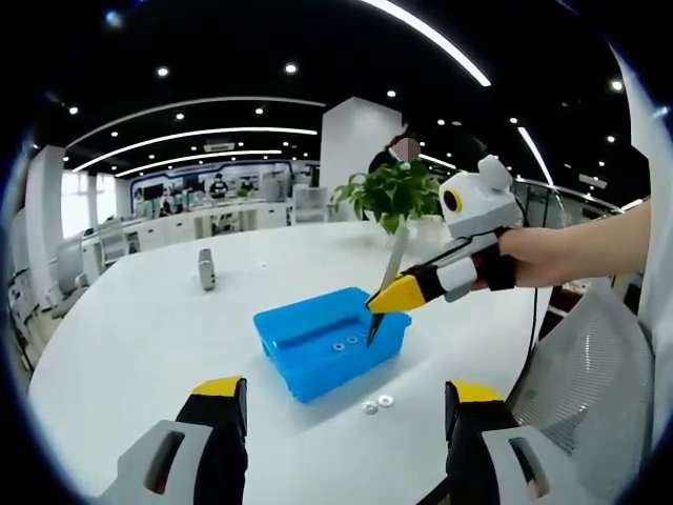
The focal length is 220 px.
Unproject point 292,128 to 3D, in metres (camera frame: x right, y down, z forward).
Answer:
(-1.230, -3.223, 4.014)

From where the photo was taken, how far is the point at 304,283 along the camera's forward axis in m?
0.482

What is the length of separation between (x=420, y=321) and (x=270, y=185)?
3.602m

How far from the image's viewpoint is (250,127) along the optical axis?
3.632 meters

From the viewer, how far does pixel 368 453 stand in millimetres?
148

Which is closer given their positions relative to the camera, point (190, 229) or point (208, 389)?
point (208, 389)

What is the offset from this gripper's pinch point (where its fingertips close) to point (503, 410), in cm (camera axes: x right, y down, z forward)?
(6.3, 0.0, -5.1)

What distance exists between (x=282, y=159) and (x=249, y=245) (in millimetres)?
5019

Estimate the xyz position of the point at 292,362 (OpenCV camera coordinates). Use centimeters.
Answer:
(-6.9, 10.9, 25.4)

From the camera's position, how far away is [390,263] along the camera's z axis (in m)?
0.203

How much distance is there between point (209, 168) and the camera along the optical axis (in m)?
4.113

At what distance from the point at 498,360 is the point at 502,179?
9.71 inches

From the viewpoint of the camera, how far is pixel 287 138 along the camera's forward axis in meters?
4.518

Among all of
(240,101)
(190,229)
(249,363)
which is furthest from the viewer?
(240,101)

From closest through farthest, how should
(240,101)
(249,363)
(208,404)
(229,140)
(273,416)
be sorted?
(208,404) < (273,416) < (249,363) < (240,101) < (229,140)

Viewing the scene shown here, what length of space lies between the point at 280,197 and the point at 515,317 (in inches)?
141.16

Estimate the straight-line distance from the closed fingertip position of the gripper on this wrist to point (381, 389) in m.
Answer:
0.132

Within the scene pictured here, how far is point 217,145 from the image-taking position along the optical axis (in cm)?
396.1

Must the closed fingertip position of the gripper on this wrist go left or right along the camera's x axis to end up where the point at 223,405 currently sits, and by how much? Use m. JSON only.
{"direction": "left", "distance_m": 0.057}

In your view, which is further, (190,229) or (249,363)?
(190,229)

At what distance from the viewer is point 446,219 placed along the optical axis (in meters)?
0.230

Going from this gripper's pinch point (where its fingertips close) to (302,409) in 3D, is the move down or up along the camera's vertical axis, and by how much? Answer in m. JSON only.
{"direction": "down", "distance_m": 0.079}

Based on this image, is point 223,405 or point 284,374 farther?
point 284,374

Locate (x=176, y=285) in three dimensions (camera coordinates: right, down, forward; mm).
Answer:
(-430, 27, 430)

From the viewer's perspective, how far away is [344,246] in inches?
30.76

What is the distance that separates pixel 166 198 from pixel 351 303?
5936mm

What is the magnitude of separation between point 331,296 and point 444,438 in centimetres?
24.1
